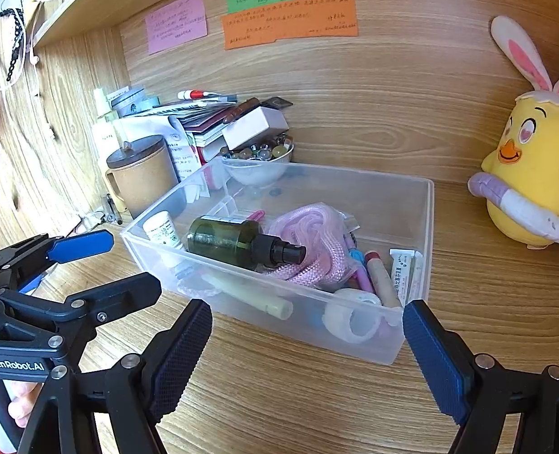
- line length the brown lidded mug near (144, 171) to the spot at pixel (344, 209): 10 in
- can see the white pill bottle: YES
